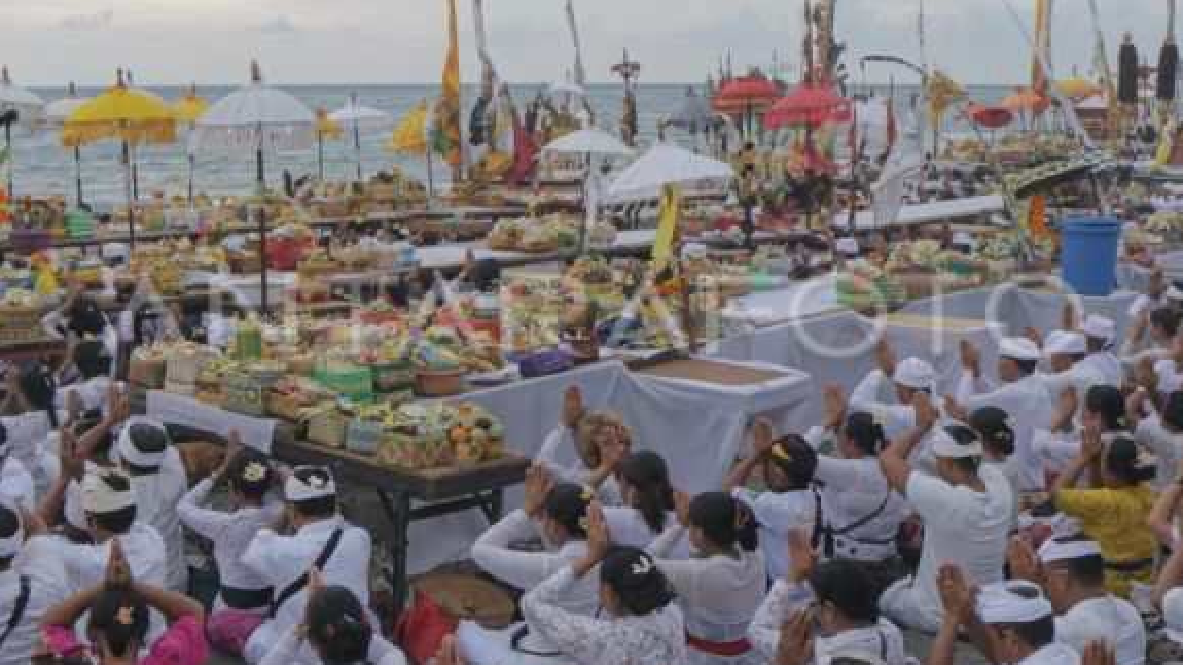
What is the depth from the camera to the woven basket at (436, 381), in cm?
924.2
